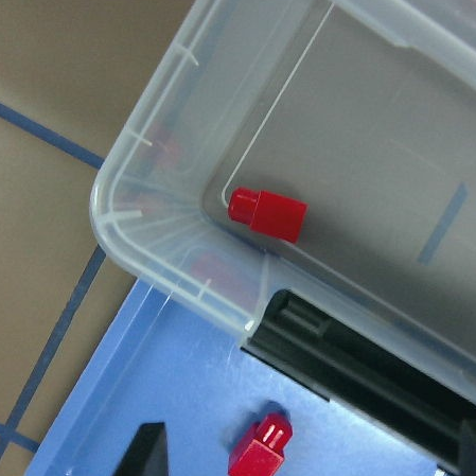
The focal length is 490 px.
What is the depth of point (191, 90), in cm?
26.4
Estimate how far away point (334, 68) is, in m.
0.392
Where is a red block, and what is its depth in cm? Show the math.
Position in the image: (258, 456)
Opposite edges: (244, 436), (281, 463)
Apparent size = sqrt((281 - 244)^2 + (463 - 436)^2) = 46 px
Physical size: about 3.7 cm
Distance from the camera = focal length * physical size / apparent size = 490 * 3.7 / 46 = 39.4 cm
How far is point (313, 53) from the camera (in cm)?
39.0
